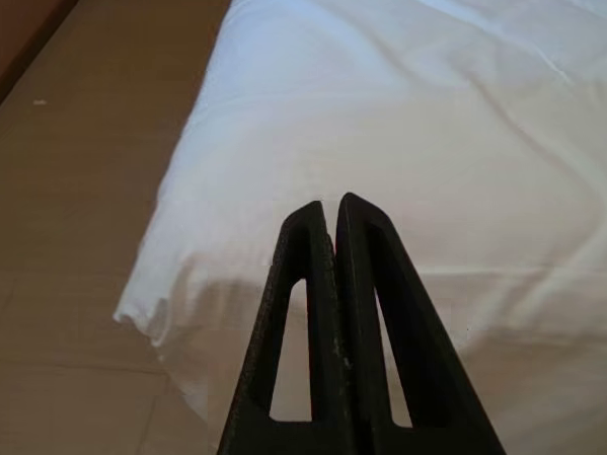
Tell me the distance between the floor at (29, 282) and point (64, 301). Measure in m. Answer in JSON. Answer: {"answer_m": 0.09}
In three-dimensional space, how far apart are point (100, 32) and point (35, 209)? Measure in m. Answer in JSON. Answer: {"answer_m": 0.73}
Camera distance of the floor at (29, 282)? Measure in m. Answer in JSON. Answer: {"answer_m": 1.15}
